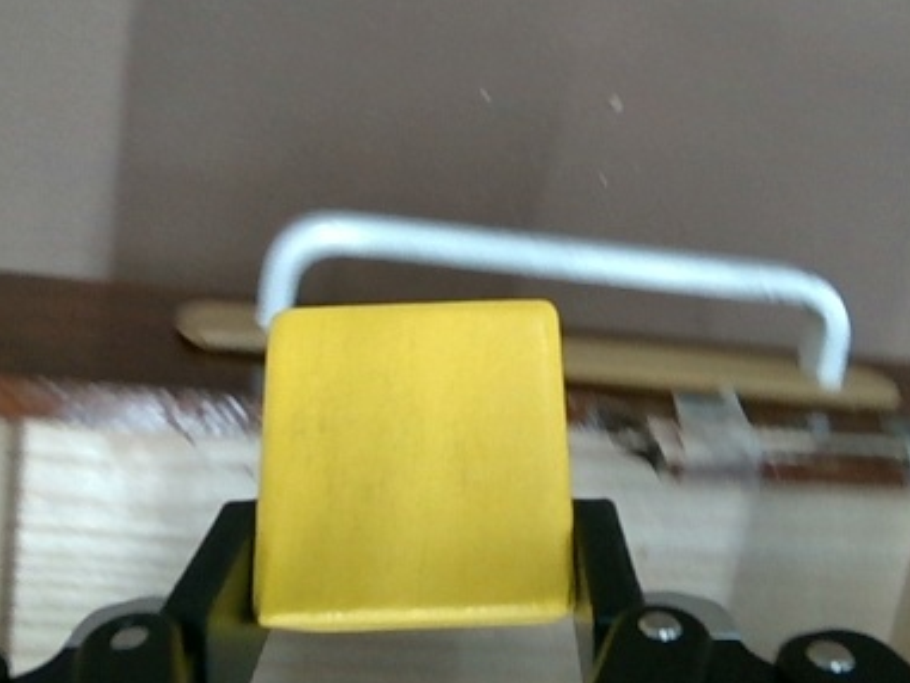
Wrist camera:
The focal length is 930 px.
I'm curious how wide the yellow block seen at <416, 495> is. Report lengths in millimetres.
roughly 47 millimetres

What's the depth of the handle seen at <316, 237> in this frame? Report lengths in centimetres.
roughly 23.7 centimetres

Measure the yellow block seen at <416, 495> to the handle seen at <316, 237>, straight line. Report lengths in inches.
roughly 4.2 inches

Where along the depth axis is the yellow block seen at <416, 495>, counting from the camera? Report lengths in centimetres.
roughly 14.1 centimetres

